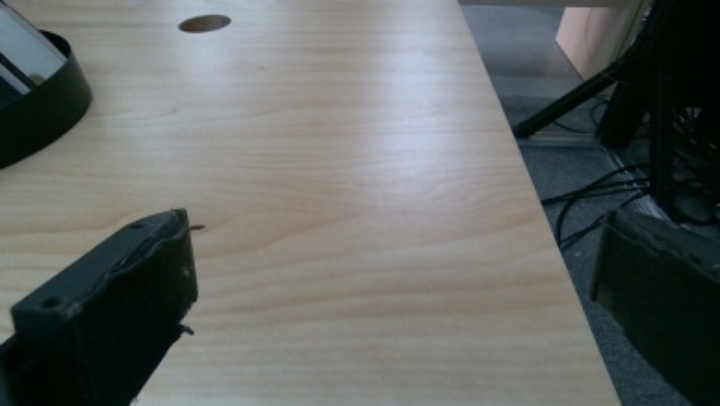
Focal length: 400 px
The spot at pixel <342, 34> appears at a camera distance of 0.359 m.
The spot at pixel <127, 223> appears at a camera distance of 0.190 m.
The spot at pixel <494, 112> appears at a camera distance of 0.258 m.
